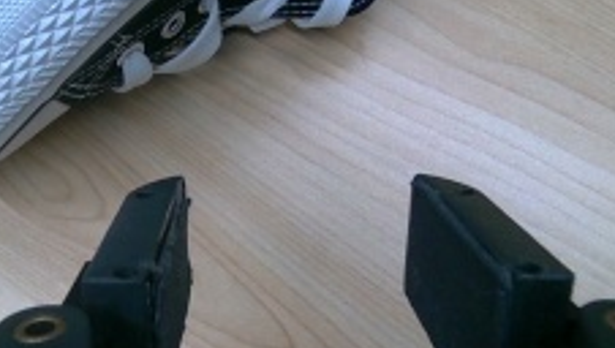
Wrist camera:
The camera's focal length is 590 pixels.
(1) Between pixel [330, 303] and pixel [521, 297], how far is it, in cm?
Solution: About 11.8 cm, straight-line.
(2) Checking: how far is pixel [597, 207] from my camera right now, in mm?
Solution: Depth: 201 mm.
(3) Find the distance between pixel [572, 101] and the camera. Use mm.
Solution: About 213 mm.
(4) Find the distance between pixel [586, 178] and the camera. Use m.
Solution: Its depth is about 0.205 m.
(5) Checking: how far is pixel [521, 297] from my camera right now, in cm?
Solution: The camera is 7.4 cm from pixel [521, 297].
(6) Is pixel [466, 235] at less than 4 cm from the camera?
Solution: No
